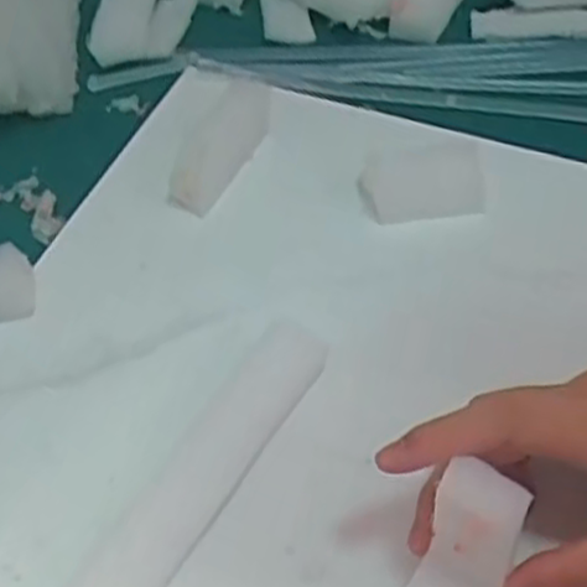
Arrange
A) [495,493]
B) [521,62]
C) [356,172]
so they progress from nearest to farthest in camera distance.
[495,493] < [356,172] < [521,62]

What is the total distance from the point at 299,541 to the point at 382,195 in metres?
0.190

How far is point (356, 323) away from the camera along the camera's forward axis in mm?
431

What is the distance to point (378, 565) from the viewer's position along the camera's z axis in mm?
356

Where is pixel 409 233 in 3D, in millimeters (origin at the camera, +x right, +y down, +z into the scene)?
(58, -30, 461)

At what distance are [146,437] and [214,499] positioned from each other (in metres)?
0.041

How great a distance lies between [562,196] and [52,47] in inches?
11.66

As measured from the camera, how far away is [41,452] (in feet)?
1.303

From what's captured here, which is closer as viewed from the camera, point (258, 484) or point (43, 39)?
point (258, 484)

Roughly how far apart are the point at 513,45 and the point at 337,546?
0.337 m

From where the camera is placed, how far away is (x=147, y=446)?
1.296 ft

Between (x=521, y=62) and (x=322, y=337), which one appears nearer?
(x=322, y=337)

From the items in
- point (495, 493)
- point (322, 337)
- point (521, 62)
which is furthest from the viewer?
point (521, 62)

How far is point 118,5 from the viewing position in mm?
593

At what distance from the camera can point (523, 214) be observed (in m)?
0.465

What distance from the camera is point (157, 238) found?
47.2cm

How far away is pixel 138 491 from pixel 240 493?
0.140 feet

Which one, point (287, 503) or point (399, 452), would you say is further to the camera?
point (287, 503)

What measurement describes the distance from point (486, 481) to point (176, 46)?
36.9cm

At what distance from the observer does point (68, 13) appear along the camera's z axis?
0.588 m

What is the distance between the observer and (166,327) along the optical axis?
437 millimetres

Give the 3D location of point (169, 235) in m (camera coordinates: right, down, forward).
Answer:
(-0.064, -0.029, 0.472)

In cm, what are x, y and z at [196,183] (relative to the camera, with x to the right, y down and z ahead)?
(-5.0, -5.7, 48.0)
